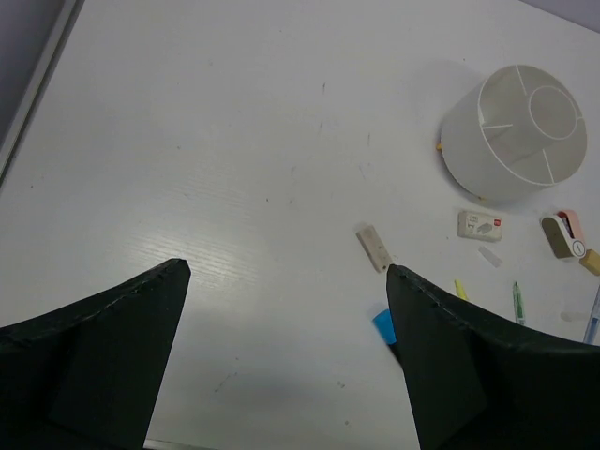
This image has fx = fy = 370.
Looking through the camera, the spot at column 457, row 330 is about 3.2 inches away.
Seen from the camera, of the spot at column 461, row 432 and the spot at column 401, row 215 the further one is the spot at column 401, row 215.
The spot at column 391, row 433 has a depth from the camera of 16.0 inches.
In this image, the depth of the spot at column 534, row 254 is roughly 19.3 inches.
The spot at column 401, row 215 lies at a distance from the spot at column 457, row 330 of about 15.3 inches.
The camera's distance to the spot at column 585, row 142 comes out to 16.7 inches.
